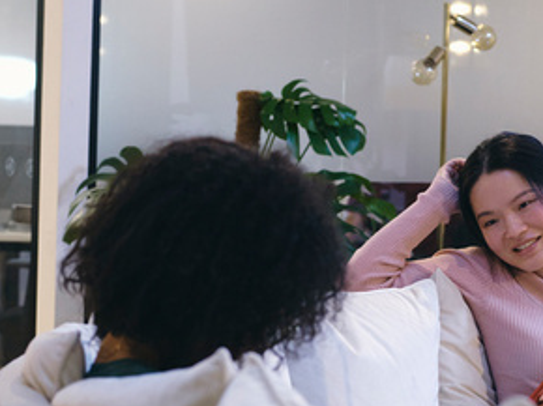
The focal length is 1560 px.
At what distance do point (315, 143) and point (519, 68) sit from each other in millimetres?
1034

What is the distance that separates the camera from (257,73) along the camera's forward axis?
451 centimetres

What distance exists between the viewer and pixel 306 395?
93.4 inches

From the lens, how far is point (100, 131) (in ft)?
14.4

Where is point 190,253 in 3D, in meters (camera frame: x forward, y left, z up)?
(1.85, 0.10, -0.06)

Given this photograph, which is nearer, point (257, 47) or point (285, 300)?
point (285, 300)

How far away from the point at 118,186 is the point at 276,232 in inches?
8.3

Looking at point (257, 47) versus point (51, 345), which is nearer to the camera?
point (51, 345)

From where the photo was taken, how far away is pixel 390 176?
4659 millimetres

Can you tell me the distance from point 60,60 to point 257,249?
8.30 feet

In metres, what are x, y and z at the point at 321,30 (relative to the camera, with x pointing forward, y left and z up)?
(4.60, -0.15, 0.50)

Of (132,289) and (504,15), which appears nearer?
(132,289)

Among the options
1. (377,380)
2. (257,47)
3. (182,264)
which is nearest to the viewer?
(182,264)

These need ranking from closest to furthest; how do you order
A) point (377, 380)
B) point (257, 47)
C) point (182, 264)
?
point (182, 264) < point (377, 380) < point (257, 47)

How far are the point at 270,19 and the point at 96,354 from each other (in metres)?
2.54

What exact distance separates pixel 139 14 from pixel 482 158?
179cm

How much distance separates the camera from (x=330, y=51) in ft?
15.1

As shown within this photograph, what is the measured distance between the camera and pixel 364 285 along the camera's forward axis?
9.50ft

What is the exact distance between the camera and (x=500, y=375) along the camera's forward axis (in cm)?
281

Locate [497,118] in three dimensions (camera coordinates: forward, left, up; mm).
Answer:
(4882, -710, 267)

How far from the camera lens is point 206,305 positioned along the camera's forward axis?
186cm

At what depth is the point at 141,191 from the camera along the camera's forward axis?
191 cm

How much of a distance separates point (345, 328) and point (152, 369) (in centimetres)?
71
